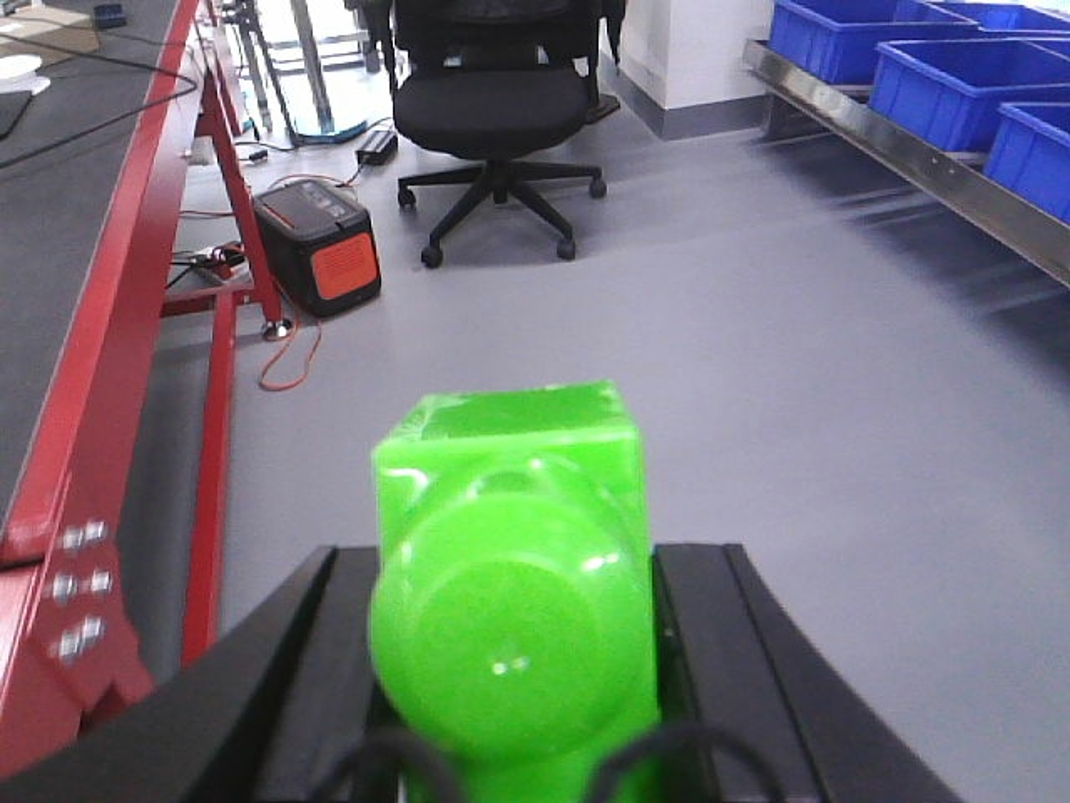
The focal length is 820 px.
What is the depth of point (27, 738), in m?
0.491
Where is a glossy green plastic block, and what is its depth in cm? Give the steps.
Pixel: (502, 485)
Edges: (371, 603), (653, 588)
Size in the image = √((653 - 371)² + (603 - 588)²) = 282 px
Physical size ≈ 3.0 cm
Distance from the camera = focal length × physical size / size in the image = 820 × 3.0 / 282 = 8.7 cm
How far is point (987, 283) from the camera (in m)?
2.108
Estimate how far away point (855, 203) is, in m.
2.451
